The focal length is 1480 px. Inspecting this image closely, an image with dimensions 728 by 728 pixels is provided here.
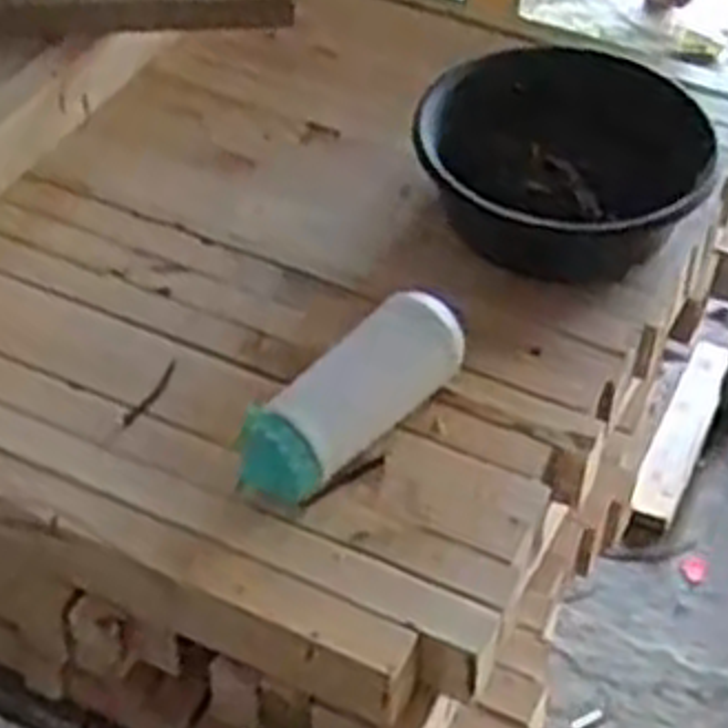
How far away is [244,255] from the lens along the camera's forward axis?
47.67 inches

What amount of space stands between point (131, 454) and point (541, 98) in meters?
0.49

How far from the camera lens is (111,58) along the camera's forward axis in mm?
1365

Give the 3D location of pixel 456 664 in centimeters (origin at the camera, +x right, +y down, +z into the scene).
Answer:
(5.9, 18.7, 94.6)

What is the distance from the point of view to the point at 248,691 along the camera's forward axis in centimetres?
101.3

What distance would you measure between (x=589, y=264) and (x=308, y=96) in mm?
368

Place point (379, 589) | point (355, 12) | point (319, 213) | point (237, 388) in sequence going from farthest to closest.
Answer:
point (355, 12), point (319, 213), point (237, 388), point (379, 589)

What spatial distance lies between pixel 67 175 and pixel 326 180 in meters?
0.23

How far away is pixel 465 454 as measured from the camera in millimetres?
1056

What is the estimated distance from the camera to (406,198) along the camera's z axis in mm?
1233

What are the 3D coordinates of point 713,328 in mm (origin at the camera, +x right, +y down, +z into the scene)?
(505, -51, 2124)

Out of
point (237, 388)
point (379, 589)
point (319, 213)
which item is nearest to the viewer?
point (379, 589)

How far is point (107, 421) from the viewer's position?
3.580 feet

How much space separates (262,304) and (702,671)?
88.2 cm

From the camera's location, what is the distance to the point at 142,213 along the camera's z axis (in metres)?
1.25

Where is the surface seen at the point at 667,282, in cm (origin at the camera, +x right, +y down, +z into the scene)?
(24.8, -6.7, 120.0)

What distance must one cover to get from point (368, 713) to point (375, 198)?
1.490ft

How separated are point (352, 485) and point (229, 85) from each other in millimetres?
521

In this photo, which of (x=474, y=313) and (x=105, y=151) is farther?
(x=105, y=151)

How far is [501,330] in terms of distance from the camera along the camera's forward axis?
113.1cm

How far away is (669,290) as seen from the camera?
3.963ft

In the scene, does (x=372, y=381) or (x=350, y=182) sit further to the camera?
(x=350, y=182)

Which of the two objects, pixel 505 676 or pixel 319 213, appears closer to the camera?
pixel 505 676
